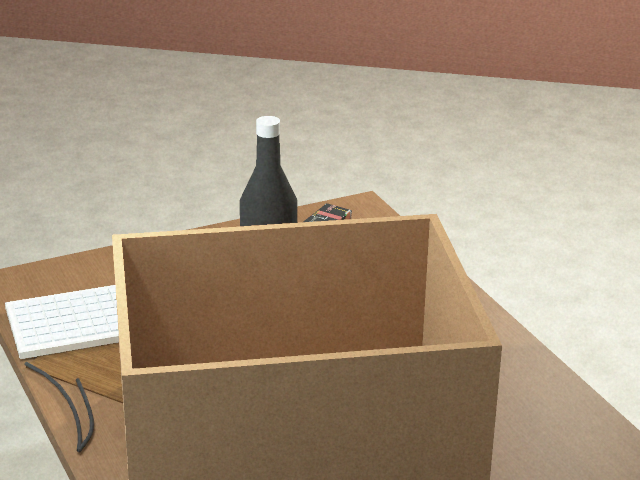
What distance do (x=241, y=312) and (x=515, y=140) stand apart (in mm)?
2285

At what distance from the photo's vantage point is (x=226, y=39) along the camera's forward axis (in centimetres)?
442.9

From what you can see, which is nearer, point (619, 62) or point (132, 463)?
point (132, 463)

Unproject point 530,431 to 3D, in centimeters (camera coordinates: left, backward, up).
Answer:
(-25.9, -173.2, -23.5)

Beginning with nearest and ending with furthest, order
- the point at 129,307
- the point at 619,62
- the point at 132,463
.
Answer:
the point at 132,463
the point at 129,307
the point at 619,62

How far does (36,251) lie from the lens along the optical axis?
3343mm

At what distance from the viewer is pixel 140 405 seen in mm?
1457

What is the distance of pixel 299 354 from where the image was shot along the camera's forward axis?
1.809 m

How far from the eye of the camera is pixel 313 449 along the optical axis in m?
1.521

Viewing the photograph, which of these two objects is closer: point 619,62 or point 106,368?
point 106,368

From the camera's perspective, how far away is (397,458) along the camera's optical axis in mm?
1546

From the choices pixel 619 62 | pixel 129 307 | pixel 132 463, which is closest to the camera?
pixel 132 463

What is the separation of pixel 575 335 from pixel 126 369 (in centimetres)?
177.8

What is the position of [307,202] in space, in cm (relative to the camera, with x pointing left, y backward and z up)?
(3.2, -358.2, 9.5)

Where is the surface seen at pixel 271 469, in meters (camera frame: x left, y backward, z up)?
(0.052, -1.525, -0.248)

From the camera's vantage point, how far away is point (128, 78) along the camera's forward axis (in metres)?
4.276

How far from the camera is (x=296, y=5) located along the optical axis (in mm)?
4332

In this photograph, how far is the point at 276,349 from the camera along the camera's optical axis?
1799mm

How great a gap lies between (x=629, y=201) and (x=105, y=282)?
6.348 ft

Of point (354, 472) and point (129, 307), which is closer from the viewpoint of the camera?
point (354, 472)

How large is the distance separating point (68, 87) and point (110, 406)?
2.579m

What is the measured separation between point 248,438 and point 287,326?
305 mm

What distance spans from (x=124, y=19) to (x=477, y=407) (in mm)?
3160
